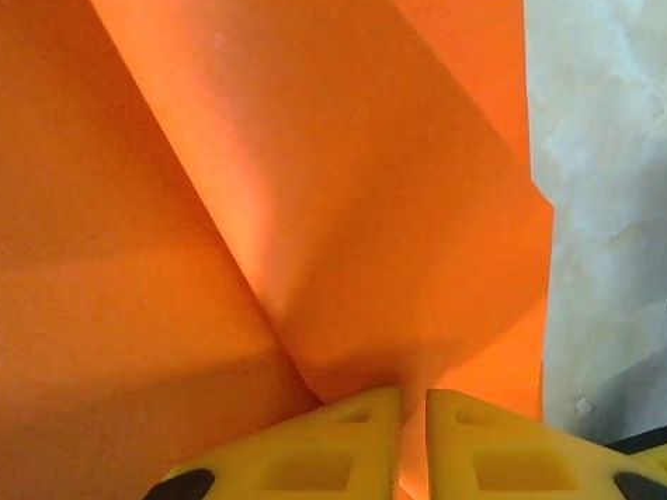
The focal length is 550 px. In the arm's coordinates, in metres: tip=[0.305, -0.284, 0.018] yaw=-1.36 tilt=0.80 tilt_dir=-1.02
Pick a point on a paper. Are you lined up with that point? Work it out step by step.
Paper: pixel (319, 153)
Going straight down, the gripper lands at: (412, 415)
Error right in the image ≈ -0.017 m
Error up in the image ≈ 0.046 m
Image right, in the arm's axes = (cos(yaw), sin(yaw)) = (cos(-1.36), sin(-1.36)) = (0.209, -0.978)
Image up, in the arm's axes = (-sin(yaw), cos(yaw)) = (0.978, 0.209)
Move = error right * image right + error up * image up = -0.017 * (0.209, -0.978) + 0.046 * (0.978, 0.209) = (0.041, 0.026) m
Goal = tip + move = (0.305, -0.284) + (0.041, 0.026) = (0.346, -0.258) m
Length of the move = sqrt(0.041^2 + 0.026^2) = 0.049 m
Lined up (within 0.02 m)? 0.049 >= 0.02, so no
